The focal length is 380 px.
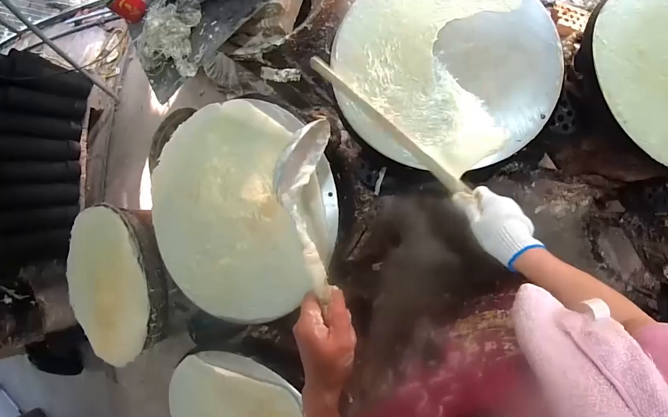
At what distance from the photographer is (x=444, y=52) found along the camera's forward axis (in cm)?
56.3

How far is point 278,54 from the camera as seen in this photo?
2.606 feet

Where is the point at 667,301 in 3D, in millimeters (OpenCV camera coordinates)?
(956, 301, 789)

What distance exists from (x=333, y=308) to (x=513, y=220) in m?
0.28

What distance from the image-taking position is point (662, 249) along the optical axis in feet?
2.38

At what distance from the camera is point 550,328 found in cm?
27.6

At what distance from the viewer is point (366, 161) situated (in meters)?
0.85

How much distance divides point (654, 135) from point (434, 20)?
428 millimetres

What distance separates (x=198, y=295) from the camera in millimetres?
686

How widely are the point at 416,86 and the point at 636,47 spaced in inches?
15.90

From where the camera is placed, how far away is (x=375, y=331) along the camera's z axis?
4.423 ft

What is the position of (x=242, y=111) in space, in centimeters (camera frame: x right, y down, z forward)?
(-16.1, -15.9, 62.6)

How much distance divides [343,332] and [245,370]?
14.43 inches

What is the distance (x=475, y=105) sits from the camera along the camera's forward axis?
55.3 centimetres

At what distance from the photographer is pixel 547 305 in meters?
0.31

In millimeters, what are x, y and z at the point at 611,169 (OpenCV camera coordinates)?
(625, -87, 704)

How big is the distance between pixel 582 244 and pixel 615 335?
3.839ft
